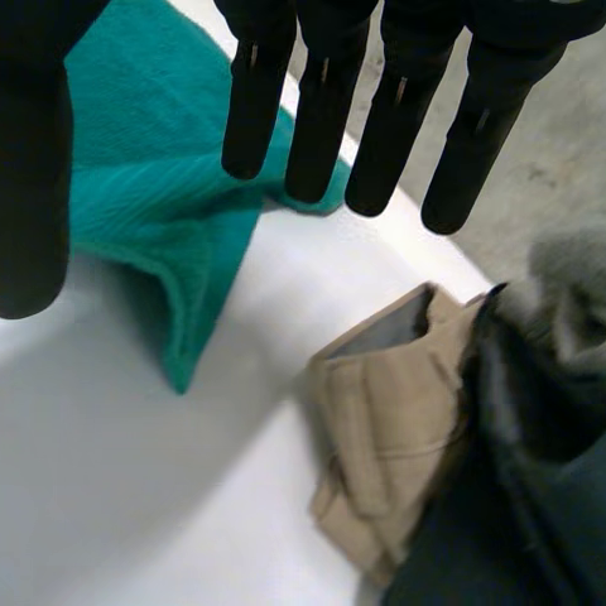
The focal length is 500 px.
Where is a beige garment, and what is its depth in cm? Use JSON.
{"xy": [386, 381], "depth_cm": 18.2}
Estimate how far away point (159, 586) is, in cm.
14.1
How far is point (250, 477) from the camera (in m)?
0.18
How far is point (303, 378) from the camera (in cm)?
22.9
